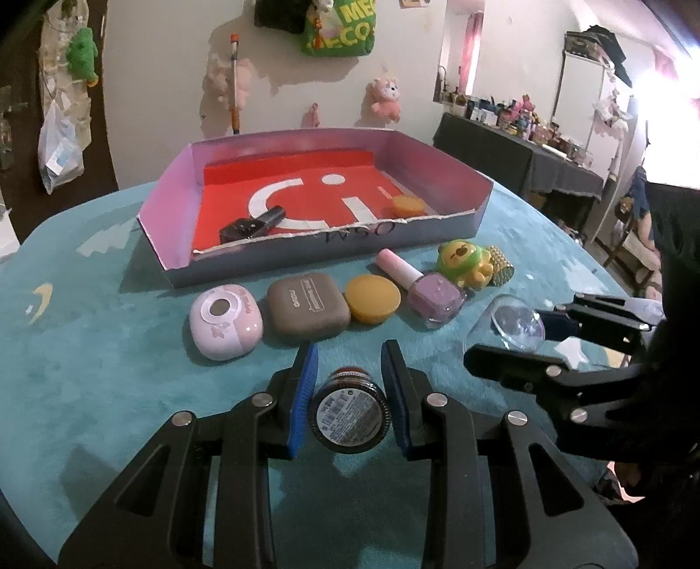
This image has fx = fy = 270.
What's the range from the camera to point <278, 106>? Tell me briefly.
It's about 1054mm away.
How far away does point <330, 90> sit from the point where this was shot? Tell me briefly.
1077mm or so.
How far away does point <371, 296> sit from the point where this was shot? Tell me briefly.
Depth: 178mm.
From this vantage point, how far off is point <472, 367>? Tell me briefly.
Roughly 120mm from the viewpoint.
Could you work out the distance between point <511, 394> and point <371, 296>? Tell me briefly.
About 118mm.
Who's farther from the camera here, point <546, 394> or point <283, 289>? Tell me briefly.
Point <283, 289>, by depth.
